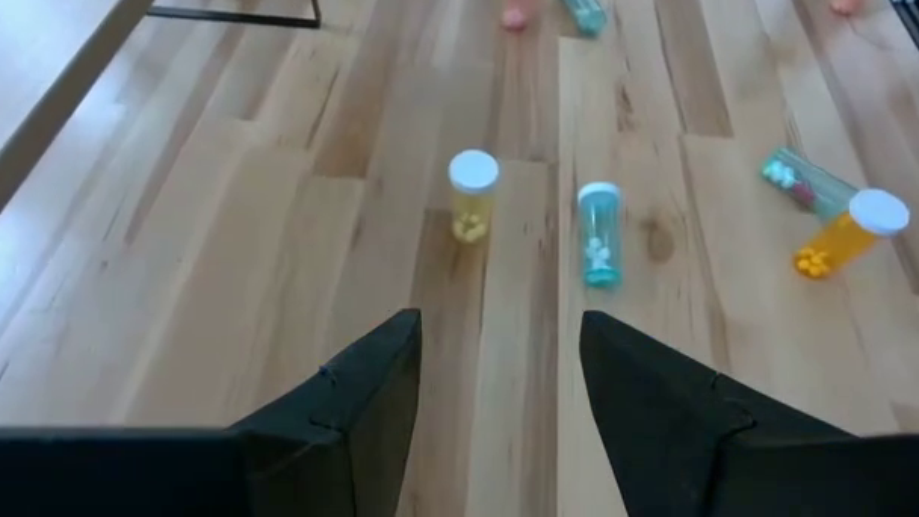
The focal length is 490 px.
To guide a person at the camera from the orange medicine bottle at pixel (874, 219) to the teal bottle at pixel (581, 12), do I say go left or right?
left
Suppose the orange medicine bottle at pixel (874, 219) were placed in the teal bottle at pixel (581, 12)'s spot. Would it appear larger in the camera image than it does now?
no
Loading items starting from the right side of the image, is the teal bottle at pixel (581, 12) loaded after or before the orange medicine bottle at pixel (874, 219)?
after
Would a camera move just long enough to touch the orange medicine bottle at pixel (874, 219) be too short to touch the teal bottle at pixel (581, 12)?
yes
